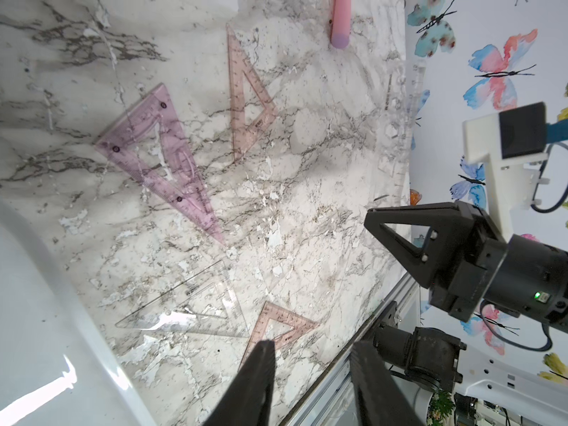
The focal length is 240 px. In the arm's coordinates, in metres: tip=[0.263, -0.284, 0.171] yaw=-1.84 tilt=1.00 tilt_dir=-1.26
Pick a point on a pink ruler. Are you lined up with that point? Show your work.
Pink ruler: at (183, 191)
Going straight down, the gripper lands at: (159, 287)
Gap right in the picture ≈ 0.016 m
Gap up in the picture ≈ 0.072 m
Picture right, in the arm's axes = (cos(yaw), sin(yaw)) = (cos(-1.84), sin(-1.84)) = (-0.266, -0.964)
Picture up, in the arm's axes = (-sin(yaw), cos(yaw)) = (0.964, -0.266)
Move = gap right × picture right + gap up × picture up = 0.016 × (-0.266, -0.964) + 0.072 × (0.964, -0.266) = (0.065, -0.035) m
Target = tip + move = (0.263, -0.284) + (0.065, -0.035) = (0.328, -0.319) m
Distance to move = √(0.065² + (-0.035)²) = 0.074 m
Lined up (within 0.02 m)? 0.074 ≥ 0.02, so no
